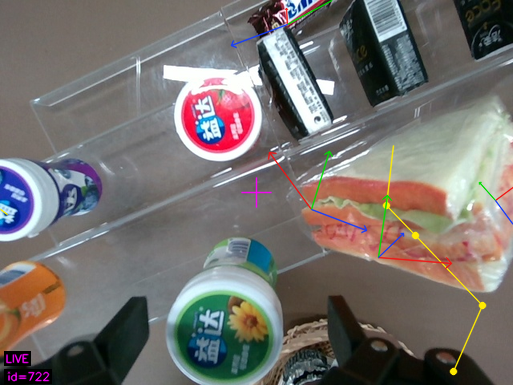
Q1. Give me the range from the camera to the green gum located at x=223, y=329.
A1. Maybe 141 millimeters.

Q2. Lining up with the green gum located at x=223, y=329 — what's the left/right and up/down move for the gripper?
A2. Needs 7 millimeters to the left and 7 millimeters down to point at the green gum located at x=223, y=329.

